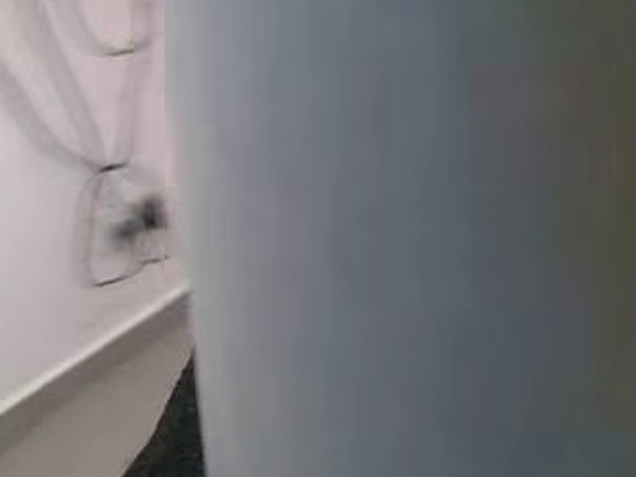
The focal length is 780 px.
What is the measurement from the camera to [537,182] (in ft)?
0.150

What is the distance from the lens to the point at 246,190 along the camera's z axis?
2.13 inches

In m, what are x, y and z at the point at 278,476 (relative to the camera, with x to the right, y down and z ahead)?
(-0.003, 0.019, 0.060)

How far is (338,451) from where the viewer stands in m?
0.056

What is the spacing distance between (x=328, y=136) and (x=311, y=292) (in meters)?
0.011

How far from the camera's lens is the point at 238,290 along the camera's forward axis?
2.26 inches

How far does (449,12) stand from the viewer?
44mm

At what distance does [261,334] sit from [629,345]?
0.083ft

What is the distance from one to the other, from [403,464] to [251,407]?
0.013 m

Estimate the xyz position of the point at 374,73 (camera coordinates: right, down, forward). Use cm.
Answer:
(0.3, -1.0, 4.6)

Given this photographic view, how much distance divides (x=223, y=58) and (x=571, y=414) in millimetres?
33

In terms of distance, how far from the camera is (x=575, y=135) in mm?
44

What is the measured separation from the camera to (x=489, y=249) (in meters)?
0.048

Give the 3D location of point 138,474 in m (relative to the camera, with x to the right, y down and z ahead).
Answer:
(-0.017, 0.023, 0.074)

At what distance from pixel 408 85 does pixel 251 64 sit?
0.011m

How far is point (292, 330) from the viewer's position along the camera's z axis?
2.16 inches

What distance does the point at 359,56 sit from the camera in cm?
4.6
